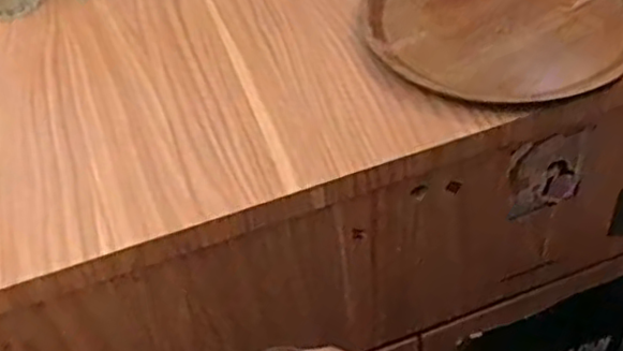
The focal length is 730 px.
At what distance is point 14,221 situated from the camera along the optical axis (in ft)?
2.12

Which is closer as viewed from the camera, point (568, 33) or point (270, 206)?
point (270, 206)

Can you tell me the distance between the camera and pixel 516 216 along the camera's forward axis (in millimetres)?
785

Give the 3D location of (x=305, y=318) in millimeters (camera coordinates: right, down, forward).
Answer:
(-6, 152, 780)

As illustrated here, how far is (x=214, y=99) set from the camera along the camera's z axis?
73.0 cm

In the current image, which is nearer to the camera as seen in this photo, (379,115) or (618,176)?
(379,115)

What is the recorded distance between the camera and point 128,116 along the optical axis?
72.5 centimetres

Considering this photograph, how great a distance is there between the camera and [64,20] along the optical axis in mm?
845

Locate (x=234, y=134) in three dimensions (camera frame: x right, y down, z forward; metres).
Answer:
(-0.072, -0.038, 0.693)

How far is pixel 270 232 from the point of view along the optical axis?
659 millimetres

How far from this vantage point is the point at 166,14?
83.4 centimetres

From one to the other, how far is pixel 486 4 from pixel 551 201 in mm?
222

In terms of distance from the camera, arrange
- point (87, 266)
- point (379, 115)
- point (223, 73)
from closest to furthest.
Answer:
point (87, 266), point (379, 115), point (223, 73)

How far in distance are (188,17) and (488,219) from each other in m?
0.40

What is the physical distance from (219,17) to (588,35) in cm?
39.3

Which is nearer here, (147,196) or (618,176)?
(147,196)

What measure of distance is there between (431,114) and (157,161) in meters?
0.26

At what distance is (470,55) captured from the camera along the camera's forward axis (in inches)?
28.33

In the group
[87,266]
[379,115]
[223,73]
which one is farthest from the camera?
[223,73]

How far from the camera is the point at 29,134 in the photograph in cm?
72.1

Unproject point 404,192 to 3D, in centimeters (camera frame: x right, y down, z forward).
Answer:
(8.8, 1.6, 68.6)

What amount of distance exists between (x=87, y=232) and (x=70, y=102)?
0.587 feet

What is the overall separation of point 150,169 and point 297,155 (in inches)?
5.30
